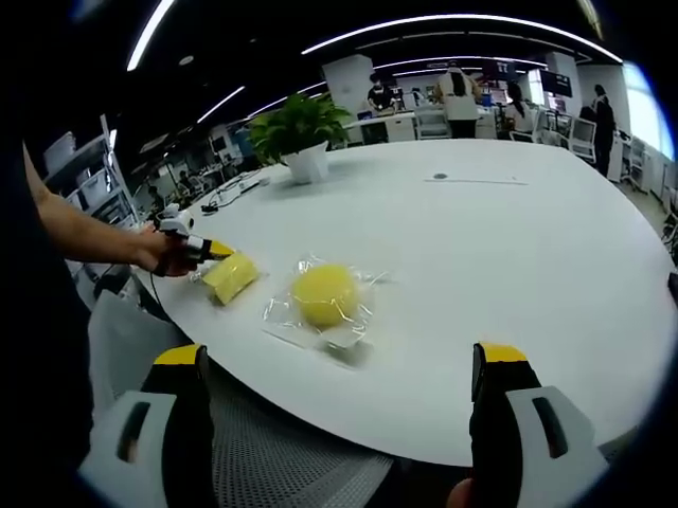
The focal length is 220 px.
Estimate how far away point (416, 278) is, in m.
0.284
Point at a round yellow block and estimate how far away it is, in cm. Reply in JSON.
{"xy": [323, 291], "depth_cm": 25.6}
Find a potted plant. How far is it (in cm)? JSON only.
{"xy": [292, 134], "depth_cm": 65.2}
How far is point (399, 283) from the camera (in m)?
0.286
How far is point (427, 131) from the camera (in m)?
2.688
